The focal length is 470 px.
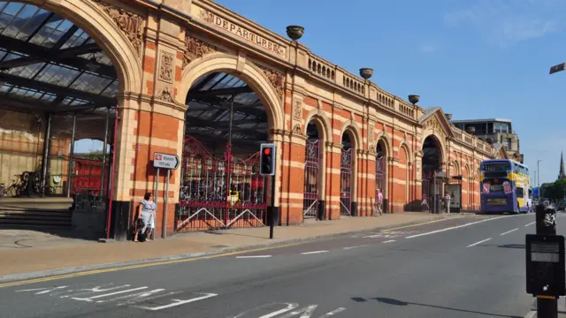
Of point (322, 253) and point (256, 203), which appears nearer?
point (322, 253)

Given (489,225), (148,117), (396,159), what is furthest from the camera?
(396,159)

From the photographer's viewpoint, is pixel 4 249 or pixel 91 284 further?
pixel 4 249

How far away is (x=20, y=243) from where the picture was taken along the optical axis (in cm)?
1316

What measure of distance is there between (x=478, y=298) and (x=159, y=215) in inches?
424

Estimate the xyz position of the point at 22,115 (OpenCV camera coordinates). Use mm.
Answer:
(-15507, -2606, 28047)

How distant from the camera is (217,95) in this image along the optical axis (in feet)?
78.4

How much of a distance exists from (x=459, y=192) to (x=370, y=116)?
44.3 feet

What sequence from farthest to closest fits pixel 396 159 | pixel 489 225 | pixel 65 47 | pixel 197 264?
pixel 396 159, pixel 489 225, pixel 65 47, pixel 197 264

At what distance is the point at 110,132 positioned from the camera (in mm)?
30312

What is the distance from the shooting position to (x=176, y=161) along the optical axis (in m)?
15.8

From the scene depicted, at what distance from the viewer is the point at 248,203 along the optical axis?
20391 millimetres

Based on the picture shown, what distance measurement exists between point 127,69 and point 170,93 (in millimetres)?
1578

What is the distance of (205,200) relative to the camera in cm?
1820

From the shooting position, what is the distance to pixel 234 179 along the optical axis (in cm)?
2005

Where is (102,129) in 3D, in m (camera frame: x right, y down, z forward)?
(-12.45, -2.04, 32.44)

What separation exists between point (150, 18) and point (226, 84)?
24.1 feet

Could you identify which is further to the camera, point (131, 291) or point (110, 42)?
point (110, 42)

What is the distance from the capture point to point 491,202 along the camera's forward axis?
3772 cm

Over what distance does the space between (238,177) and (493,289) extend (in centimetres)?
1293

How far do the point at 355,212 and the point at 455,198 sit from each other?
45.6 feet

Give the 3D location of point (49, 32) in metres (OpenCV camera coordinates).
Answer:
(-8.74, -4.74, 17.59)

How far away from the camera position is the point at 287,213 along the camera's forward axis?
21875 millimetres
